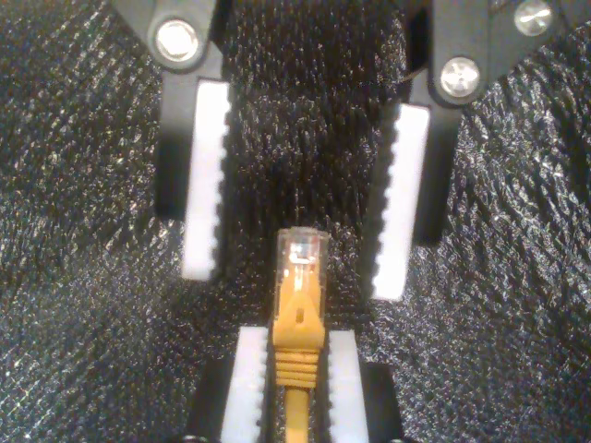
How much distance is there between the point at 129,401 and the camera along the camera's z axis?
35.2cm

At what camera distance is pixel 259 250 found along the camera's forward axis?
1.193 feet

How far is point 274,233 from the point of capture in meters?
0.365

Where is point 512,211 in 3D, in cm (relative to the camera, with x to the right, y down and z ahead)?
(13.6, -0.5, 36.8)

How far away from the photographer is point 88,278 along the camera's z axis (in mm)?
362

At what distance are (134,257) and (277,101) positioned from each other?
0.138 meters

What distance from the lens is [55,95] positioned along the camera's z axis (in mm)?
375

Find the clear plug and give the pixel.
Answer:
(301, 250)

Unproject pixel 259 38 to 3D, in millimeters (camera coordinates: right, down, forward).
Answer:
(-29, -123, 381)

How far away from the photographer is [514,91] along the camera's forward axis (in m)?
0.376

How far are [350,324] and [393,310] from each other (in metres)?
0.029

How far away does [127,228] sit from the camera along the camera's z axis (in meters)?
0.365

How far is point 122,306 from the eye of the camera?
1.178ft

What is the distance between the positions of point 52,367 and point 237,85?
0.216 m

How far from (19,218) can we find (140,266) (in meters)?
0.085
